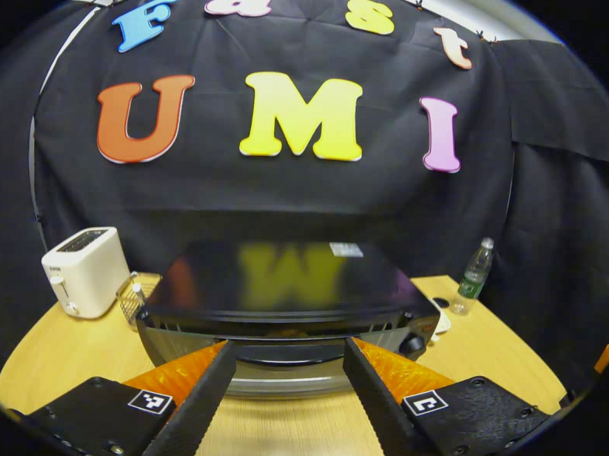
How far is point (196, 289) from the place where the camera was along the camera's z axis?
227 mm

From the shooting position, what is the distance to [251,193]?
24.71 inches

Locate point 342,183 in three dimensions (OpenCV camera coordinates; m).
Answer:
(0.106, -0.140, 0.664)

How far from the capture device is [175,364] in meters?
0.09

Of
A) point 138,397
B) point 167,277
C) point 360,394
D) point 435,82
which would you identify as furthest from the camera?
point 435,82

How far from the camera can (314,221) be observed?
26.26 inches

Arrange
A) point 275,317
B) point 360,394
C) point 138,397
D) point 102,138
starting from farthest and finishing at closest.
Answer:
point 102,138
point 275,317
point 360,394
point 138,397

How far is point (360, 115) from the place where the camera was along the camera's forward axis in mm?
630

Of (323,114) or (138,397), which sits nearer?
(138,397)

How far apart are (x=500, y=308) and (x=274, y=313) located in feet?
3.22

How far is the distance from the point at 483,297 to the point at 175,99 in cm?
136.4

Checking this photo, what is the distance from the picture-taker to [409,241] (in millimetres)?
739

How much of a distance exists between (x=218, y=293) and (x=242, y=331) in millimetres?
55

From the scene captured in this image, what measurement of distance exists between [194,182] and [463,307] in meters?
0.75

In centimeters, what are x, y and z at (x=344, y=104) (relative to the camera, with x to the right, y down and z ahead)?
(11.6, -40.4, 61.6)

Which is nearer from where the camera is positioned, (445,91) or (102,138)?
(102,138)

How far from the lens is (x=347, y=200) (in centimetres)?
67.4

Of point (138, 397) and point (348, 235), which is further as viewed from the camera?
point (348, 235)

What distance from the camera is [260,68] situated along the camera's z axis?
0.55 metres

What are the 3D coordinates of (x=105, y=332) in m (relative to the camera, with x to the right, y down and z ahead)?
(-0.373, 0.215, 0.304)

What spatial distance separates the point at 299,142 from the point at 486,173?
69.0cm

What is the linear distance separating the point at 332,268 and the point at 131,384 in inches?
10.23

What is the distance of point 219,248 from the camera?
0.34 meters
